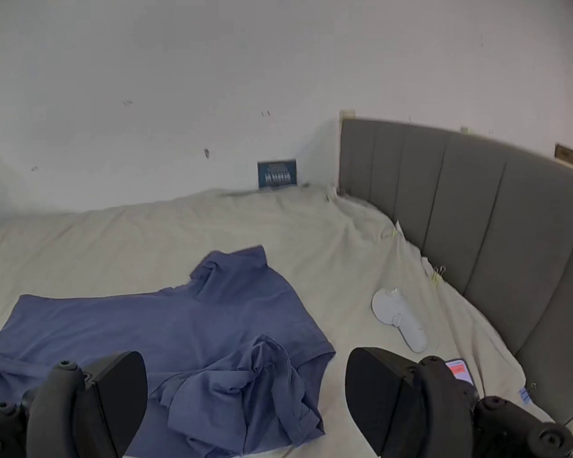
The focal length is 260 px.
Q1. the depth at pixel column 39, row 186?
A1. 0.906 m

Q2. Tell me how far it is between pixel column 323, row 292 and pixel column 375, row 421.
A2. 0.395 m

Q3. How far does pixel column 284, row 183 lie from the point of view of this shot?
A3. 1.172 m

